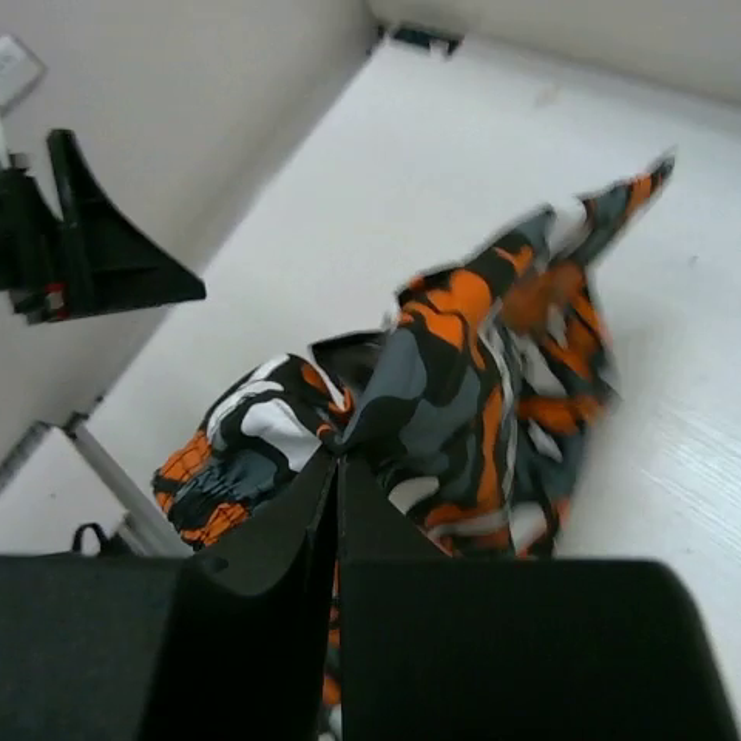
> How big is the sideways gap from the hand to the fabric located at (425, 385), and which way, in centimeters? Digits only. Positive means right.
2.0
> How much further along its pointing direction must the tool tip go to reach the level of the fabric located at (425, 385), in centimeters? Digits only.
1.6
